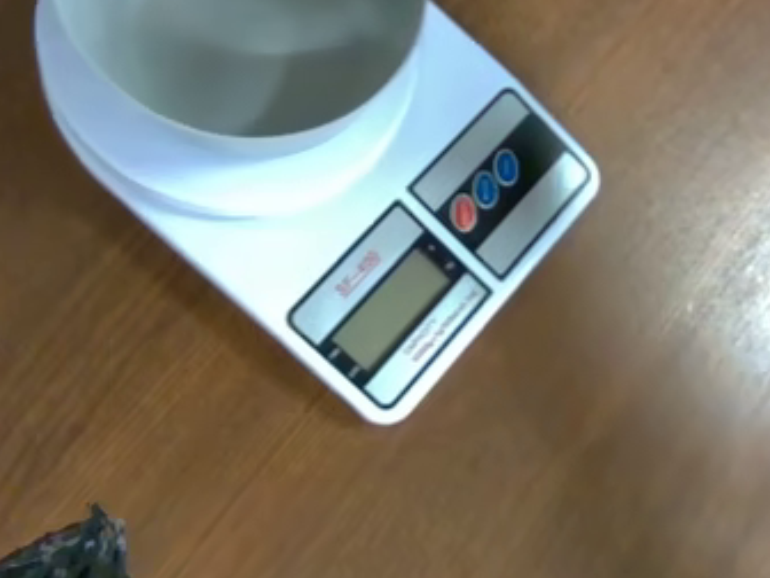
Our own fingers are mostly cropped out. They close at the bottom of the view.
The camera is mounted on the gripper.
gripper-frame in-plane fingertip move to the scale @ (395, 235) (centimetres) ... left by 3.6, down by 3.6
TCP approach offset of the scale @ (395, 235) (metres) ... 0.217
